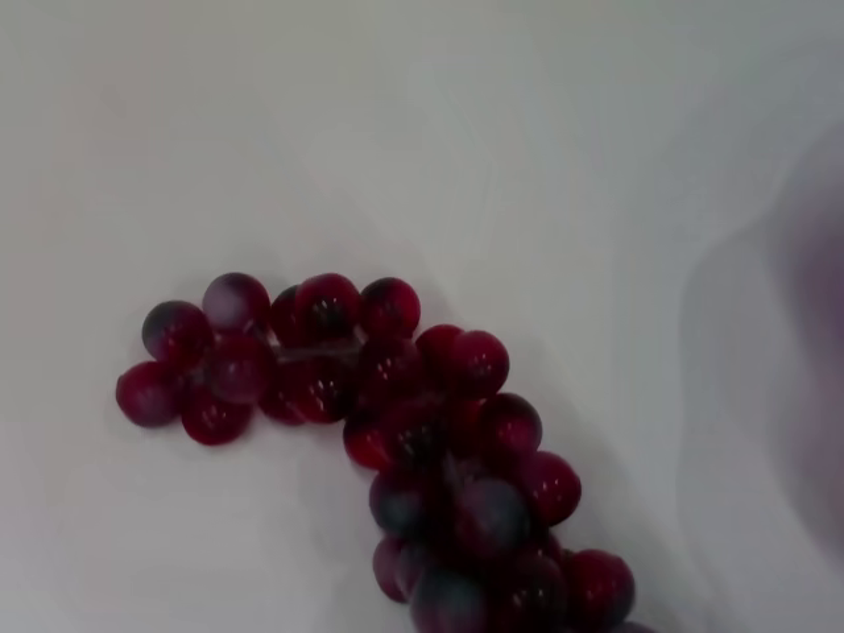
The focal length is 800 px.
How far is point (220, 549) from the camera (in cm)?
23.1
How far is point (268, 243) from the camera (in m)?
0.26
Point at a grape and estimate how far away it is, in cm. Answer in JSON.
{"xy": [150, 389], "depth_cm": 22.7}
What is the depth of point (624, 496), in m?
0.24
